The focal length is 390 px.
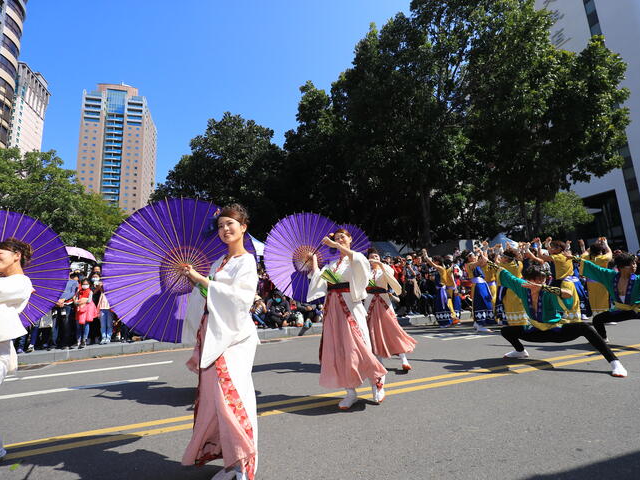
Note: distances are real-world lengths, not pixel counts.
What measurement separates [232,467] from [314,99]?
2233cm

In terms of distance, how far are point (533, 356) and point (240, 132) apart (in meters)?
21.6

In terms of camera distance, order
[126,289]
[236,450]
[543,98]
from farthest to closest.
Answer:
[543,98]
[126,289]
[236,450]

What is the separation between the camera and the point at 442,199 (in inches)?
883

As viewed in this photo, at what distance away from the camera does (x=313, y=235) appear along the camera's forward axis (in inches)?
201

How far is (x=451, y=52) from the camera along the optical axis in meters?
16.5

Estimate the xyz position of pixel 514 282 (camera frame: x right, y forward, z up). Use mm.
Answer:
(2583, 5266, -564)

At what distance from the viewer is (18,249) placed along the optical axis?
3030mm

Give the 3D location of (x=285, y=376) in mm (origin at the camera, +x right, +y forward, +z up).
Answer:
(-470, 5268, -1841)

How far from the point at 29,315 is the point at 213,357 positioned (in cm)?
216

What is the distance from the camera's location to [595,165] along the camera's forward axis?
1799 cm

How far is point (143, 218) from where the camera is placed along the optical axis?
320 cm

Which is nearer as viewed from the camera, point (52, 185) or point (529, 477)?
point (529, 477)

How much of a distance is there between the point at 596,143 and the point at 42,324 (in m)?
20.4

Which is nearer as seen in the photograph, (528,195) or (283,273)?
(283,273)

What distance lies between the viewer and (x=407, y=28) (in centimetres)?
1695

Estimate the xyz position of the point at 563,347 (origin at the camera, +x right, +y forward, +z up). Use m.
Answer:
(3.95, 6.44, -1.74)

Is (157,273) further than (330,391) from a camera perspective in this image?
No

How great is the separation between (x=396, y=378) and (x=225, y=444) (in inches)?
121

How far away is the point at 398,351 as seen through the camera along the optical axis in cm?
515

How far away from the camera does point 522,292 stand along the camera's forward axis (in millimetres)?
5253

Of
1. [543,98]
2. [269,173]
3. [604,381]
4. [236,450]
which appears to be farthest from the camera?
[269,173]

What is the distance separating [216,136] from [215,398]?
23.6m
